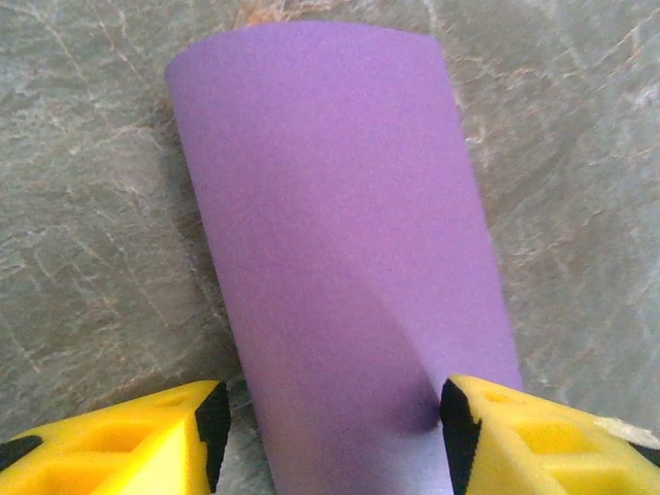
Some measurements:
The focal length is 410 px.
Which has the larger distance to the camera, pixel (568,99) or pixel (227,188)? Reply in plain English.
Answer: Pixel (568,99) sits farther back.
How far is pixel (261,423) from me, looking through this camera (m)? Reply in plain English.
Answer: About 0.097 m.
Based on this photo, what's the distance between pixel (568,99) and pixel (328,325) (m)? Reply in plain English.
Answer: ~0.154 m
In the actual world, pixel (163,243) is how far from pixel (348,275) (m)? Reply in plain English.
Answer: My estimate is 0.043 m.
How far from the camera would you say pixel (328,325) is (m)? Reply in plain English.
Answer: Depth: 0.087 m.
In this picture, how far from the camera is pixel (163,243) (m)? Reply in plain English.
Answer: The depth is 0.093 m.
Give the 3D distance separating pixel (141,343) and pixel (227,188). I need it in m. Reply in plain English.
Answer: My estimate is 0.041 m.
